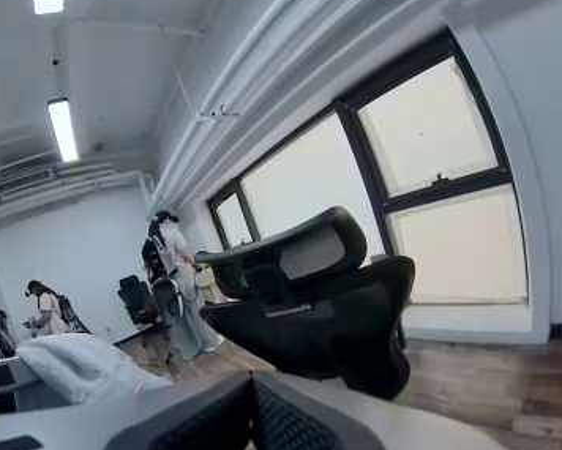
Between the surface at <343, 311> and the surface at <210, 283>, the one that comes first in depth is the surface at <343, 311>.
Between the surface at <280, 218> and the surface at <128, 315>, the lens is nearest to the surface at <280, 218>.
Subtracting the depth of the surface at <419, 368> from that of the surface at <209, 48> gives 90 centimetres.
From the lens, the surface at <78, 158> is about 243 centimetres away.
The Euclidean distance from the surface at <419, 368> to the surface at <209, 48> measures 308 centimetres.
